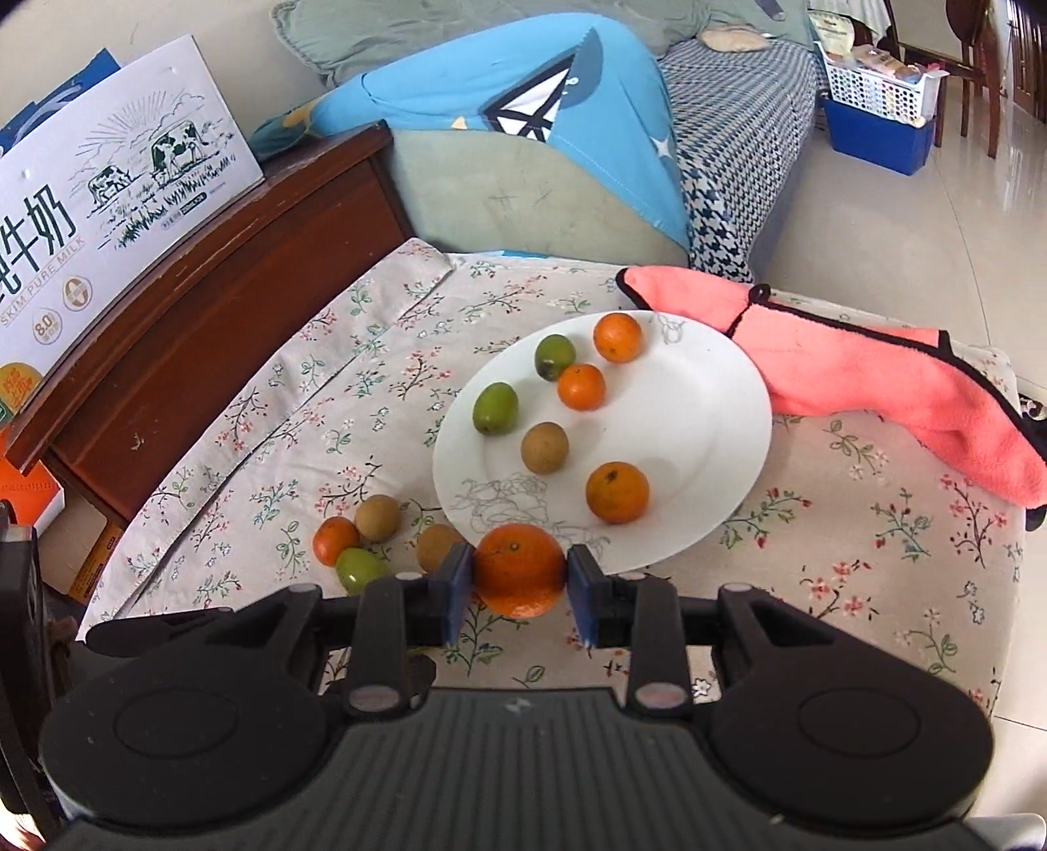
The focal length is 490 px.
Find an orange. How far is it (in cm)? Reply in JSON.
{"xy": [519, 570], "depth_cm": 12.5}
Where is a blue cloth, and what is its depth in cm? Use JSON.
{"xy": [524, 118], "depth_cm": 35.4}
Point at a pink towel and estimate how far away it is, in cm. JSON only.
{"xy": [884, 374], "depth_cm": 21.2}
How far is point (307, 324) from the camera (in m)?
0.44
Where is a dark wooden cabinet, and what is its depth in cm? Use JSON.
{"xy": [216, 289], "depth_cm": 36.3}
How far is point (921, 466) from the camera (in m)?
0.21
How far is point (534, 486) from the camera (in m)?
0.28
